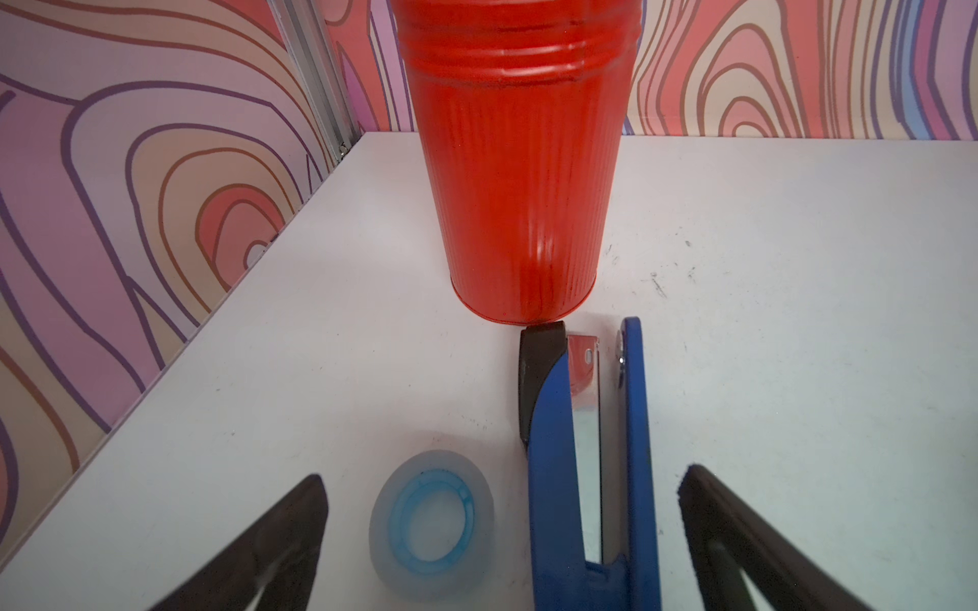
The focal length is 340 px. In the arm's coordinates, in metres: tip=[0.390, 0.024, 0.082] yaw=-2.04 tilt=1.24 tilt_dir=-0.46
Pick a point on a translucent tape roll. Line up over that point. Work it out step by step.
Translucent tape roll: pixel (433, 507)
Spot straight below the gripper: (495, 548)
Error right in the picture ≈ -0.027 m
Error up in the picture ≈ 0.013 m
Picture right, in the arm's axes = (cos(yaw), sin(yaw)) = (cos(-2.04), sin(-2.04)) = (-0.452, -0.892)
Picture up, in the arm's axes = (-sin(yaw), cos(yaw)) = (0.892, -0.452)
Move = error right × picture right + error up × picture up = -0.027 × (-0.452, -0.892) + 0.013 × (0.892, -0.452) = (0.024, 0.018) m
New position = tip + move = (0.390, 0.024) + (0.024, 0.018) = (0.414, 0.042) m
Length of the move = √(0.024² + 0.018²) = 0.030 m
Lined up before moving (within 0.02 m)? 0.030 ≥ 0.02, so no
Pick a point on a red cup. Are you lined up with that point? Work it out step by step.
Red cup: pixel (517, 71)
Spot straight below the gripper: (495, 548)
Error right in the picture ≈ 0.011 m
Error up in the picture ≈ 0.106 m
Picture right, in the arm's axes = (cos(yaw), sin(yaw)) = (cos(-2.04), sin(-2.04)) = (-0.452, -0.892)
Picture up, in the arm's axes = (-sin(yaw), cos(yaw)) = (0.892, -0.452)
Move = error right × picture right + error up × picture up = 0.011 × (-0.452, -0.892) + 0.106 × (0.892, -0.452) = (0.090, -0.058) m
New position = tip + move = (0.390, 0.024) + (0.090, -0.058) = (0.480, -0.034) m
Length of the move = √(0.090² + (-0.058)²) = 0.107 m
Lined up (within 0.02 m)? 0.107 ≥ 0.02, so no
